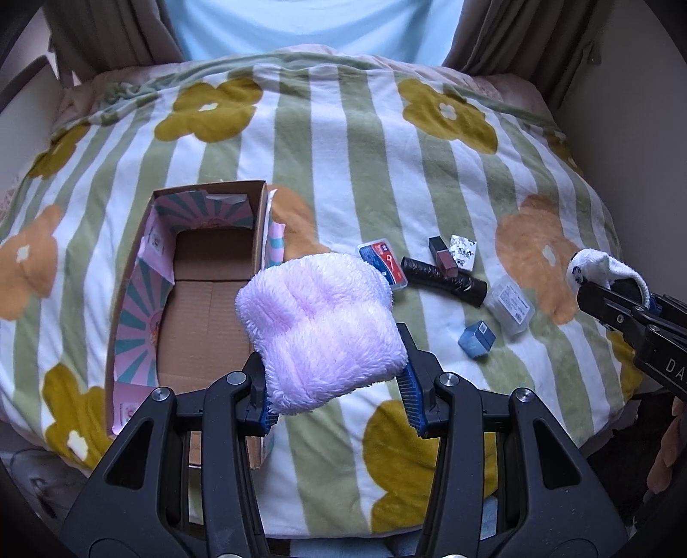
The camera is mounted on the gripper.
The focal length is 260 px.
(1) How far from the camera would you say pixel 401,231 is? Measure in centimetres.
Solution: 42.3 centimeters
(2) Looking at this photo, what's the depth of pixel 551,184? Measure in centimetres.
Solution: 45.2 centimeters
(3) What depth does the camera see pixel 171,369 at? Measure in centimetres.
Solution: 27.3 centimeters
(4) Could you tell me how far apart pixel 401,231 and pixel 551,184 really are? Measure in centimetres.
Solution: 41.1 centimeters
